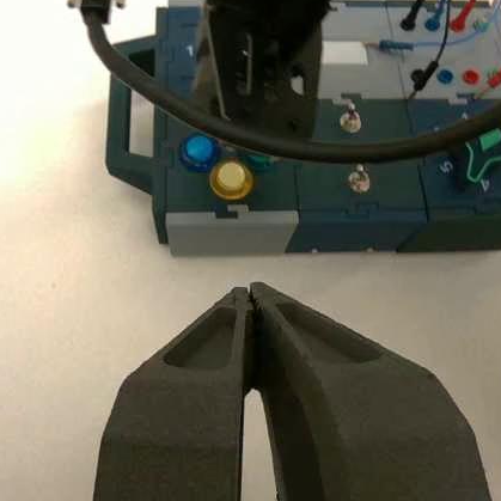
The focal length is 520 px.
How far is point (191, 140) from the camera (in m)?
0.399
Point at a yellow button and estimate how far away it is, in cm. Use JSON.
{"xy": [232, 181], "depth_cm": 38.8}
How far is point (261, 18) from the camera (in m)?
0.257
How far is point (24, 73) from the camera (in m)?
0.530
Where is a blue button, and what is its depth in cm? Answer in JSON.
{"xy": [200, 148], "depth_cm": 39.7}
